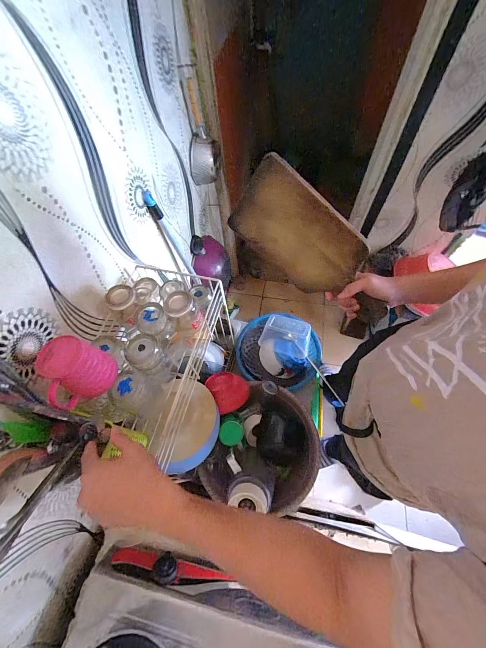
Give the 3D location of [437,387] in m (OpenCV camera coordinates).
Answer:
(0.197, 0.065, 0.264)

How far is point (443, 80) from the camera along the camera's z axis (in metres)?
0.712

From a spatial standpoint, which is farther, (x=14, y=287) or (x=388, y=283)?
(x=388, y=283)

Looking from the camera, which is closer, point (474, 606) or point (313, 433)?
point (474, 606)

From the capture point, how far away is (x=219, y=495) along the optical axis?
0.673 meters

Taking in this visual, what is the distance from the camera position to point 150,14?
595 millimetres

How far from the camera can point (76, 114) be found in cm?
44.7

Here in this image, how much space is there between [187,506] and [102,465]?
113 mm

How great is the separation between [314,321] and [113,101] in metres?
1.353

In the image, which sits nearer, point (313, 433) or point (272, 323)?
point (313, 433)

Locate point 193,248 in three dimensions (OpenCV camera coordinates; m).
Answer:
(-0.195, -0.302, 1.036)

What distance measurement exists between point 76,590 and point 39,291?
2.331 ft

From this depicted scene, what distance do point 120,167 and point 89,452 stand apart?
1.870 ft

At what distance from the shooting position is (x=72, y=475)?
0.365 meters

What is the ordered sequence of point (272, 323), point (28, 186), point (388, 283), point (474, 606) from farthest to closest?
point (272, 323) → point (388, 283) → point (28, 186) → point (474, 606)

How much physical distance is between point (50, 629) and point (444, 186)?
168.5 centimetres

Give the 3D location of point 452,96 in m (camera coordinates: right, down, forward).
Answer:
(0.589, -0.640, 0.734)

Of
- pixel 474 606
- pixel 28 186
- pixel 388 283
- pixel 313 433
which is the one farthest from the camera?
pixel 313 433

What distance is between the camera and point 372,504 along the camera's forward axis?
1154 millimetres

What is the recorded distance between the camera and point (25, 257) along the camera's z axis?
1.294ft

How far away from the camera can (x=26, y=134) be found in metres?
0.370

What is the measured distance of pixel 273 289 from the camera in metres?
1.765

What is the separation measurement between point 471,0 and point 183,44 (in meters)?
0.707
